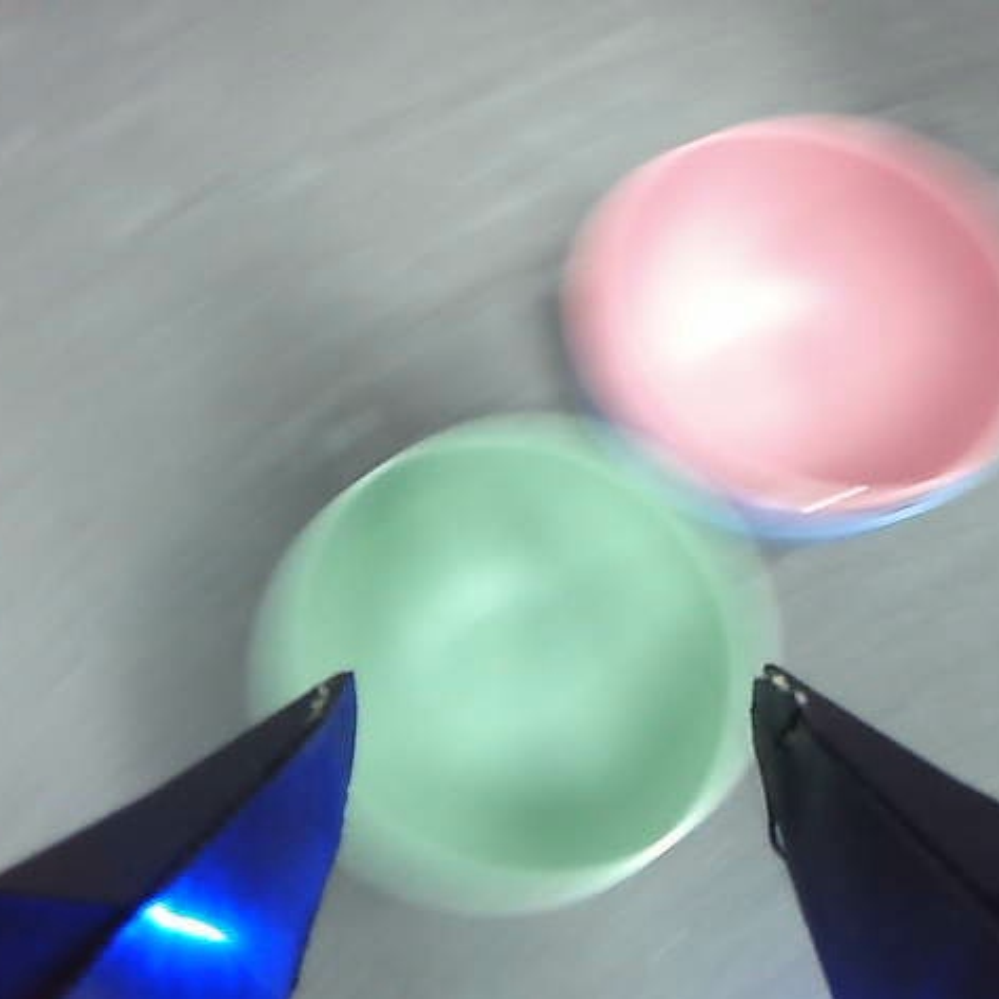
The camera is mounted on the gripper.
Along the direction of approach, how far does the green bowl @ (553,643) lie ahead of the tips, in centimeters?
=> 20.7cm.
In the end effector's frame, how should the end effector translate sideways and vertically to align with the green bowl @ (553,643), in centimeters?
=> Left by 0.2cm, then down by 10.4cm.
